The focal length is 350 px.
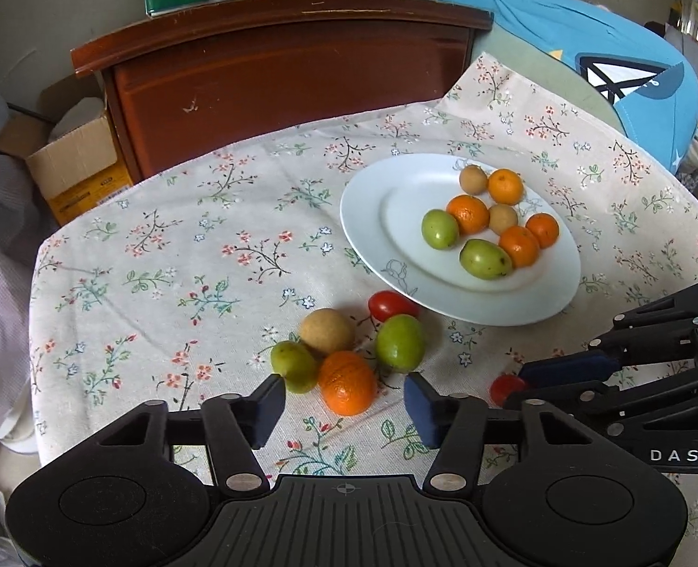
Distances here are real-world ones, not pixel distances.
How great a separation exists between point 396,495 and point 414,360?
5.09 inches

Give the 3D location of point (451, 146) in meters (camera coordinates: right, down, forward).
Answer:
(0.114, -0.154, 0.358)

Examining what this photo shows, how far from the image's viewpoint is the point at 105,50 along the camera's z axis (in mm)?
178

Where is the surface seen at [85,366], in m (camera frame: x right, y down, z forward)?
(-0.175, 0.053, 0.178)

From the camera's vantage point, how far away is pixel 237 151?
1.068 ft

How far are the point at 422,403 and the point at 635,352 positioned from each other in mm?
125

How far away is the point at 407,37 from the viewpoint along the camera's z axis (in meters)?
0.331

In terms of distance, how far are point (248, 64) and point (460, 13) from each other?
27.0cm

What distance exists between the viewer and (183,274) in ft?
0.766

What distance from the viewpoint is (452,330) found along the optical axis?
0.212 meters

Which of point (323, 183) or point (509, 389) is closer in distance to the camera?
point (509, 389)

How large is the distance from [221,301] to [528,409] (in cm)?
19.2

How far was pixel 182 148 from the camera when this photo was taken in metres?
0.298

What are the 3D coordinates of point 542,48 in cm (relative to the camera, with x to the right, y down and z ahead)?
(24.0, -29.7, 31.1)

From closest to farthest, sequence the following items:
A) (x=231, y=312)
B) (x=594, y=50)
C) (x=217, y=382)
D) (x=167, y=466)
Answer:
(x=167, y=466), (x=217, y=382), (x=231, y=312), (x=594, y=50)

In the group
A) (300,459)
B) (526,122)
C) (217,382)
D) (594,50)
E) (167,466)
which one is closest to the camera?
(167,466)

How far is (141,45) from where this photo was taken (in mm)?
194

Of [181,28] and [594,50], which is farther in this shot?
[594,50]

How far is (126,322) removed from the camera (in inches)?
8.01

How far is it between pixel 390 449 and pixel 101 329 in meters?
0.204

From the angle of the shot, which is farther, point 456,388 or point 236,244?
point 236,244

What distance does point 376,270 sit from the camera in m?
0.219

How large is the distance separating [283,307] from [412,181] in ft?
0.563
